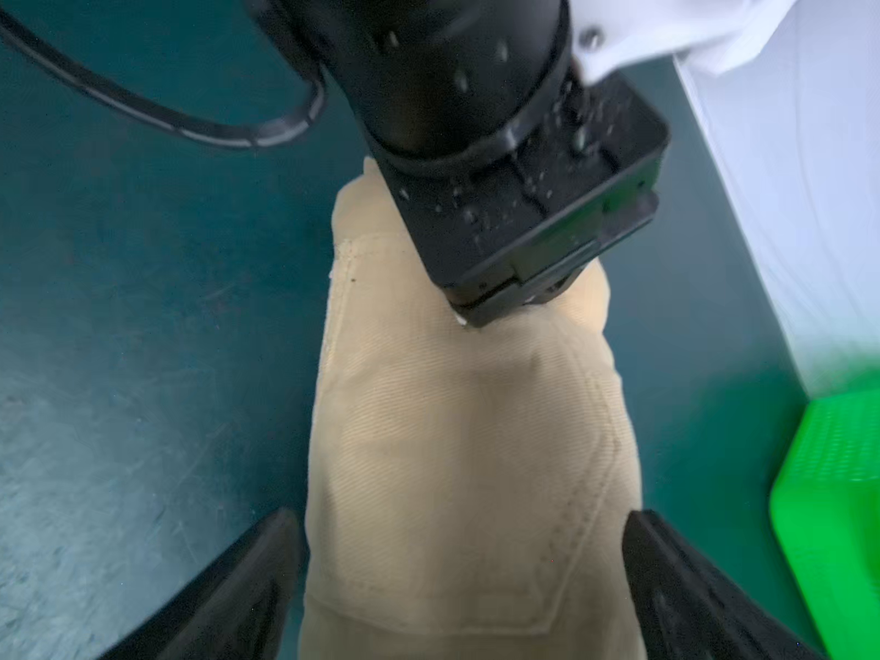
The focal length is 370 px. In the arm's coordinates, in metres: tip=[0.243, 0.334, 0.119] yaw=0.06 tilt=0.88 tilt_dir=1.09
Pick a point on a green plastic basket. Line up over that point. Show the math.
Green plastic basket: pixel (870, 500)
Going straight down, the gripper lands at: (424, 528)
Gap right in the picture ≈ 0.408 m
Gap up in the picture ≈ -0.023 m (as if seen from straight overhead; perspective puts the point's pixel above the landing spot)
Picture right, in the arm's axes = (cos(yaw), sin(yaw)) = (cos(0.06), sin(0.06)) = (0.998, 0.060)
Picture up, in the arm's axes = (-sin(yaw), cos(yaw)) = (-0.060, 0.998)
Move = gap right · picture right + gap up · picture up = 0.408 · (0.998, 0.060) + (-0.023) · (-0.060, 0.998) = (0.409, 0.002) m
Target = tip + move = (0.243, 0.334) + (0.409, 0.002) = (0.652, 0.336) m
Length of the move = √(0.409² + 0.002²) = 0.409 m
Lined up before the move (within 0.02 m)? 0.409 ≥ 0.02, so no
